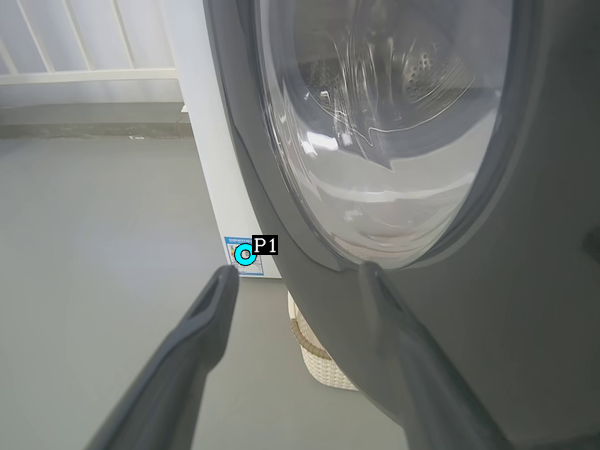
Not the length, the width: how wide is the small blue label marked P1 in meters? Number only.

0.064

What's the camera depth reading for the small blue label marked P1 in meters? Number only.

0.607

